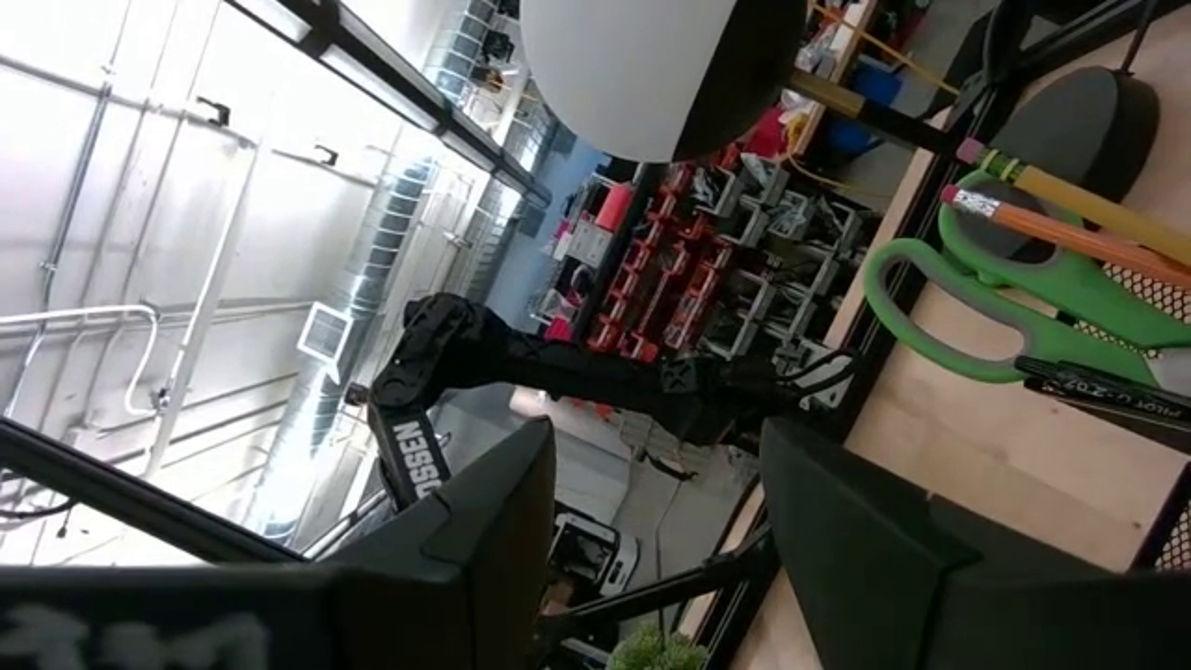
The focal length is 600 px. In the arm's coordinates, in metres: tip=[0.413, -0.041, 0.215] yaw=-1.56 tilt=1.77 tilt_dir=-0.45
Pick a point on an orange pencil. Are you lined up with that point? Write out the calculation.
Orange pencil: pixel (1110, 250)
Going straight down, the gripper lands: right of the image
Gap right in the image ~ 0.113 m (as if seen from straight overhead; perspective puts the point's pixel left of the landing spot)
Gap up in the image ~ 0.069 m
Image right, in the arm's axes = (cos(yaw), sin(yaw)) = (cos(-1.56), sin(-1.56)) = (0.011, -1.000)
Image up, in the arm's axes = (-sin(yaw), cos(yaw)) = (1.000, 0.011)
Move = gap right * image right + gap up * image up = 0.113 * (0.011, -1.000) + 0.069 * (1.000, 0.011) = (0.070, -0.112) m
New position = tip + move = (0.413, -0.041) + (0.070, -0.112) = (0.483, -0.153) m
Distance to move = sqrt(0.070**2 + (-0.112)**2) = 0.132 m
Lined up (within 0.02 m)? 0.132 >= 0.02, so no
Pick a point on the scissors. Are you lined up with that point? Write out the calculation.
Scissors: pixel (998, 257)
Going straight down, the gripper lands: right of the image
Gap right in the image ~ 0.114 m (as if seen from straight overhead; perspective puts the point's pixel left of the landing spot)
Gap up in the image ~ 0.101 m
Image right, in the arm's axes = (cos(yaw), sin(yaw)) = (cos(-1.56), sin(-1.56)) = (0.011, -1.000)
Image up, in the arm's axes = (-sin(yaw), cos(yaw)) = (1.000, 0.011)
Move = gap right * image right + gap up * image up = 0.114 * (0.011, -1.000) + 0.101 * (1.000, 0.011) = (0.102, -0.113) m
New position = tip + move = (0.413, -0.041) + (0.102, -0.113) = (0.515, -0.154) m
Distance to move = sqrt(0.102**2 + (-0.113)**2) = 0.152 m
Lined up (within 0.02 m)? 0.152 >= 0.02, so no
